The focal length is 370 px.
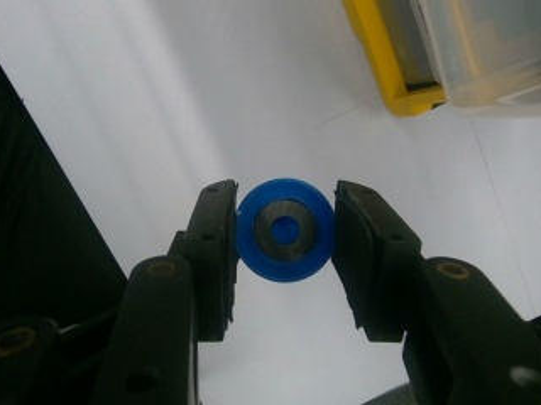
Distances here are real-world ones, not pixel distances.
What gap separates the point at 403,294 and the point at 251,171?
0.834 ft

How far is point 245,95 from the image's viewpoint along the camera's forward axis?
0.311 metres

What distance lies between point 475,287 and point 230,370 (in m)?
0.340

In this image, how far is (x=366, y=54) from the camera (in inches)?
12.36

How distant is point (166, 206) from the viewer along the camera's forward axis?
32.1 cm

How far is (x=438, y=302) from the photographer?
6.4 centimetres

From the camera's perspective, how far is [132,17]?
288 millimetres

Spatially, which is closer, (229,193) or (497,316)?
(497,316)

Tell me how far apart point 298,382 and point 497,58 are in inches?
13.02

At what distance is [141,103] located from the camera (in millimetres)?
301

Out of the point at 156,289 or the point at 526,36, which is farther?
the point at 526,36

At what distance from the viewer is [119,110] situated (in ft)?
0.985

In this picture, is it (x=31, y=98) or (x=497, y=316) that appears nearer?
(x=497, y=316)

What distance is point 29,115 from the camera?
29.3 cm

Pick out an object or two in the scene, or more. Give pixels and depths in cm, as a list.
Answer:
- small blue wheel (284,228): 9.0 cm

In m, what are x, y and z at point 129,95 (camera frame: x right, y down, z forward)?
(-0.117, -0.089, 0.299)

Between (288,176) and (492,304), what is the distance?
0.270m

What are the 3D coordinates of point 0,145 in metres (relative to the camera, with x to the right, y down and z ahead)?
(-0.275, -0.058, 0.360)
